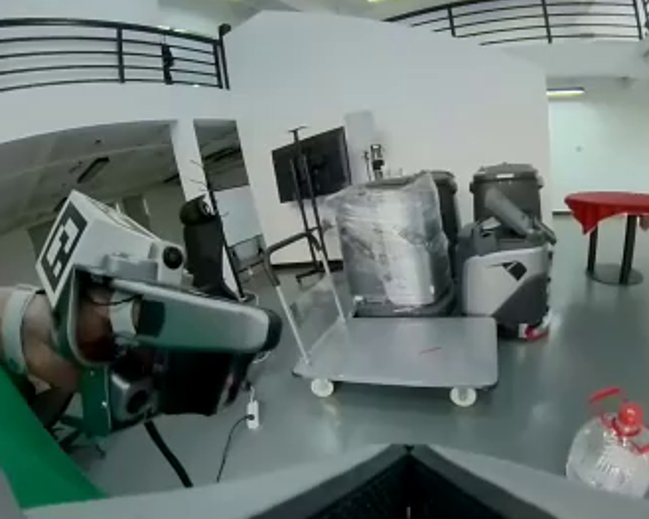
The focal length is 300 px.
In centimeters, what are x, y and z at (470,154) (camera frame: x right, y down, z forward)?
(146.5, -114.5, 283.9)

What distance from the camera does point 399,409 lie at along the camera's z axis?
1356 mm

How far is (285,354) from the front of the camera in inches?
87.91

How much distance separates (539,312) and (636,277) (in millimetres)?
1534

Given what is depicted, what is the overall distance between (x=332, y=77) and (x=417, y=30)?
1108mm

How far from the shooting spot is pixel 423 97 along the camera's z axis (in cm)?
293.8

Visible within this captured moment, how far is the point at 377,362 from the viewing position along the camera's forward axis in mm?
1514

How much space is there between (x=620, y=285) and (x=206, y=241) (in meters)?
3.295

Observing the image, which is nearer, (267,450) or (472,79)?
(267,450)

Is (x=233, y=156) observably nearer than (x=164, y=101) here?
No

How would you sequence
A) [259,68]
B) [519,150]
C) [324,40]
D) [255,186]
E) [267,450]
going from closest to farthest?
[267,450], [519,150], [324,40], [259,68], [255,186]

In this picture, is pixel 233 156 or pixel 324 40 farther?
pixel 233 156

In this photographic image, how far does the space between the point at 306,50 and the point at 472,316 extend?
12.047ft

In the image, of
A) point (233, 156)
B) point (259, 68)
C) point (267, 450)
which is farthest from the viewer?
point (233, 156)

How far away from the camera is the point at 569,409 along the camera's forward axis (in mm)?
951

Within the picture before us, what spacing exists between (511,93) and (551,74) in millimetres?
1802

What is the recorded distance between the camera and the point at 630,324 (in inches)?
50.47

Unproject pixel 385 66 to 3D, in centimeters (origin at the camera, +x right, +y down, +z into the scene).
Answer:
(56.2, -215.9, 305.0)

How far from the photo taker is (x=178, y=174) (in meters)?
8.156

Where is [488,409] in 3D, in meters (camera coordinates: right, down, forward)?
(0.744, 0.710, 1.152)

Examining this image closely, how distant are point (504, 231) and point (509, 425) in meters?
1.146

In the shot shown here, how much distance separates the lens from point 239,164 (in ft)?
22.890

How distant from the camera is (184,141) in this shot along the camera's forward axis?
3.801 m
